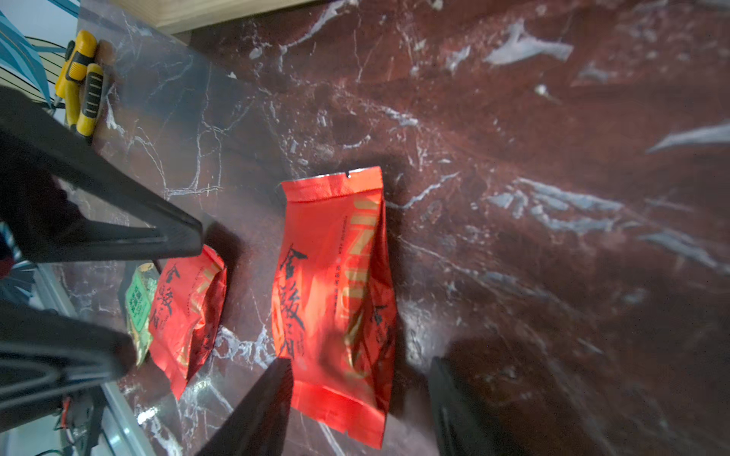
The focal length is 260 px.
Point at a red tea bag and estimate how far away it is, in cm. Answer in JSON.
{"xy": [335, 284], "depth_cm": 10.0}
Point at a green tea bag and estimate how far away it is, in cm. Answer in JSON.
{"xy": [137, 300], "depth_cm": 23.5}
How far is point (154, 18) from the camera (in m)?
0.196
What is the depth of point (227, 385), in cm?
17.2
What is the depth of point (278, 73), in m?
0.159
